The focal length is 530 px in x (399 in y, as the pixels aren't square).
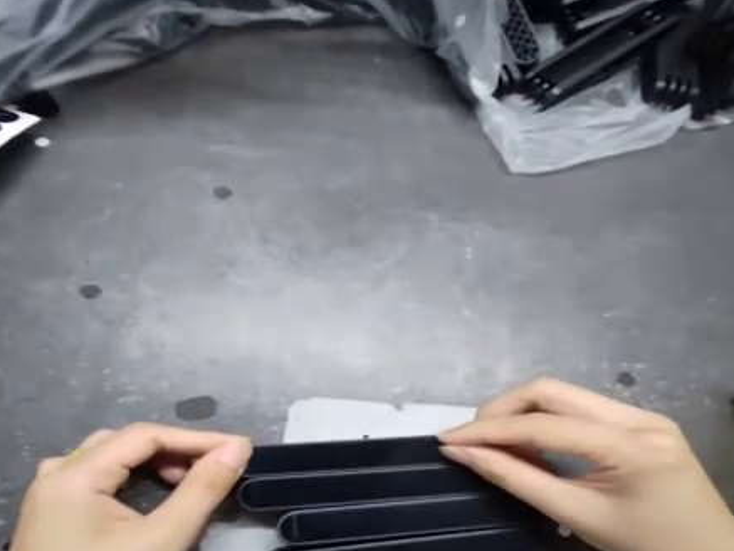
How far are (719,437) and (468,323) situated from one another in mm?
178

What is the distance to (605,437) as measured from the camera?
194 mm

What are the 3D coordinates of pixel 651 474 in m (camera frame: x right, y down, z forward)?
(0.108, 0.098, 0.185)

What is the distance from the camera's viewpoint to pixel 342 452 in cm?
27.0

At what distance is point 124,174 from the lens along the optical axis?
1.167 feet

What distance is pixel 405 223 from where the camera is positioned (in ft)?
1.202

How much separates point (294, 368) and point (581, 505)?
0.565ft

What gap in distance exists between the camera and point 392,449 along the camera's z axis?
0.273 metres

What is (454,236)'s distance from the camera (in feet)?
1.204

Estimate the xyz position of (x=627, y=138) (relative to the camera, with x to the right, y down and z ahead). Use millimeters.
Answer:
(189, -124, 430)

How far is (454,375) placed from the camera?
12.04 inches

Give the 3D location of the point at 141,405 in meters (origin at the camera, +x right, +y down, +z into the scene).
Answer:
(-0.121, 0.092, 0.272)

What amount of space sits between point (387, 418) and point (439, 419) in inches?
1.19

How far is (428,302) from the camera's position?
1.095 feet

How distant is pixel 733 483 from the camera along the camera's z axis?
28.5 cm
